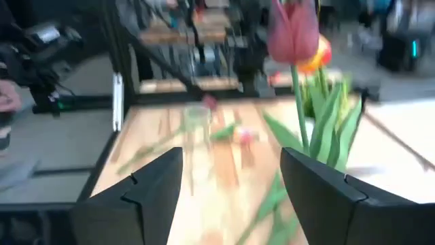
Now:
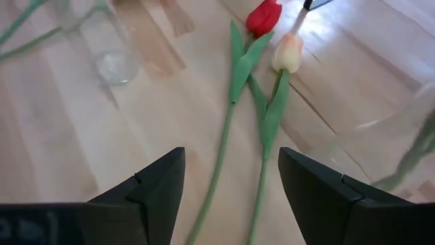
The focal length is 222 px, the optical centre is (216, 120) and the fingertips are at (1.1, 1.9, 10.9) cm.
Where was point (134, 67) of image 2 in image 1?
[210, 177]
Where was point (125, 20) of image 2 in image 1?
[216, 151]
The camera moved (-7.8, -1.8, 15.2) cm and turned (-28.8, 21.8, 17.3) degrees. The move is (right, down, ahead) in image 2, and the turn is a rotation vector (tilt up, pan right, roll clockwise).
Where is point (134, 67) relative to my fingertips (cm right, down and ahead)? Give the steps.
Match in image 1: (210, 177)
Lens distortion: small, but the point shifts too little to triangulate reliably
Estimated depth ≈ 25.0 cm
Right of the camera = (x − centre x) × depth ÷ focal length = (134 − 216) × 25.0 ÷ 222 = -9.2 cm
Down from the camera = (y − centre y) × depth ÷ focal length = (67 − 120) × 25.0 ÷ 222 = -6.0 cm
From the fingertips = (right, down, depth) − fingertips = (-9.2, -6.0, 25.0) − (1.1, 1.9, 10.9) = (-10.3, -7.9, 14.1) cm
Between the fingers? no
